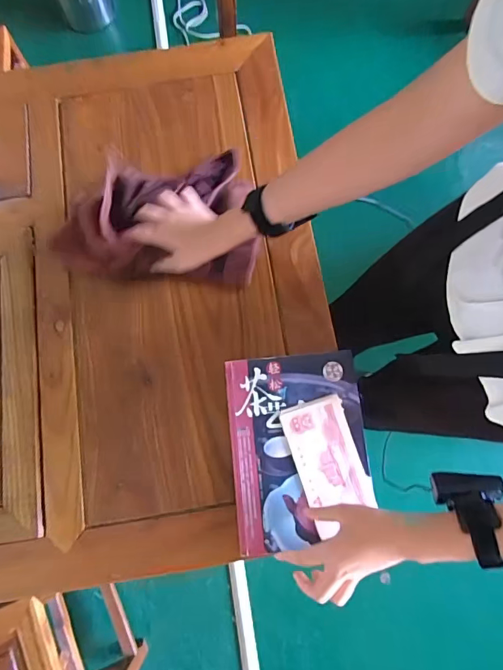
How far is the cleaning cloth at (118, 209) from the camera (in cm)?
60.2
